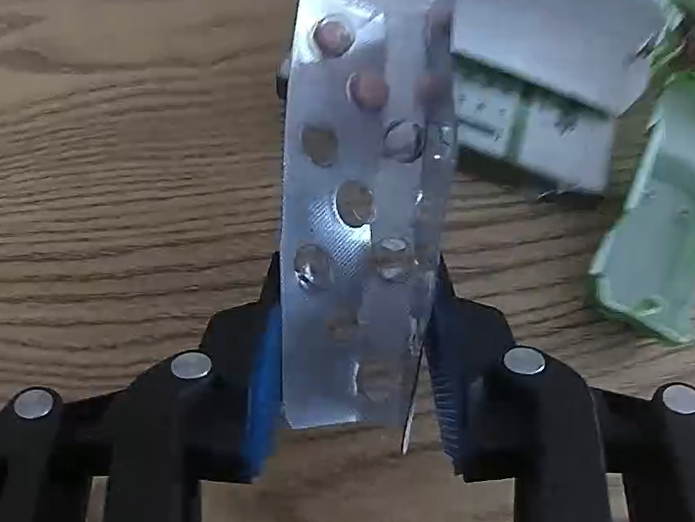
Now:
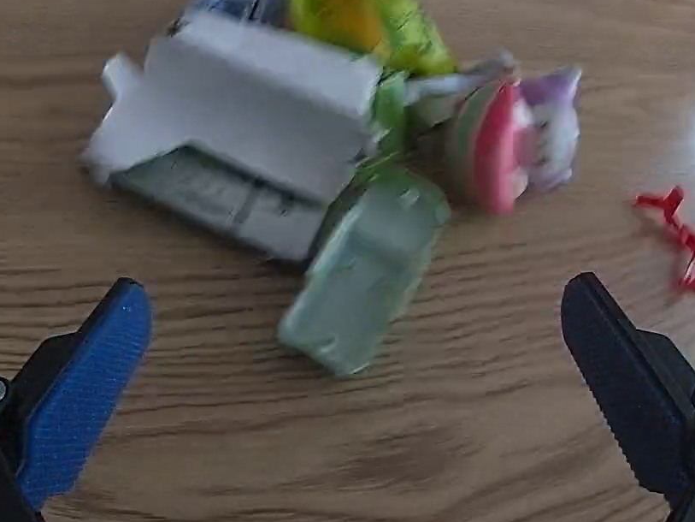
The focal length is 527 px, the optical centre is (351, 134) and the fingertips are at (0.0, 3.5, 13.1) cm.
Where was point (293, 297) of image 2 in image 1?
[593, 241]
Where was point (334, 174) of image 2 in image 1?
[620, 74]
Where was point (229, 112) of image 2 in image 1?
out of view
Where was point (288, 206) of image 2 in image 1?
[570, 120]
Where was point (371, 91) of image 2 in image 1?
out of view
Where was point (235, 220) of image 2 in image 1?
[508, 142]
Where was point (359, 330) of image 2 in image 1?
[666, 277]
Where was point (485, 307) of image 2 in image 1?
out of view
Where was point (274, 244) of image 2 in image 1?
[563, 171]
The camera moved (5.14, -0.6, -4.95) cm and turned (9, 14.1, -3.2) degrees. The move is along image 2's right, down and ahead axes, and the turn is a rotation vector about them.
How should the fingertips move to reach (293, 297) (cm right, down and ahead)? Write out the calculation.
In image 1: (593, 241)
Lens distortion: too large to triangulate
Depth by eye: about 19.5 cm
Right of the camera: about -2.2 cm
Down from the camera: about 6.3 cm
From the fingertips = (right, down, depth) - fingertips = (-2.2, 6.3, 19.5) - (0.0, 3.5, 13.1) = (-2.2, 2.8, 6.4) cm
Between the fingers? no
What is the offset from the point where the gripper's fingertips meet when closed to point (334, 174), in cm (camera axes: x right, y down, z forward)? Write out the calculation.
In image 1: (620, 74)
Lens distortion: too large to triangulate
Depth by eye: about 20.4 cm
Right of the camera = (x - centre x) * depth / focal length = (334 - 351) * 20.4 / 527 = -0.7 cm
Down from the camera = (y - centre y) * depth / focal length = (174 - 134) * 20.4 / 527 = 1.5 cm
From the fingertips = (right, down, depth) - fingertips = (-0.7, 1.5, 20.4) - (0.0, 3.5, 13.1) = (-0.7, -2.0, 7.3) cm
Between the fingers? no
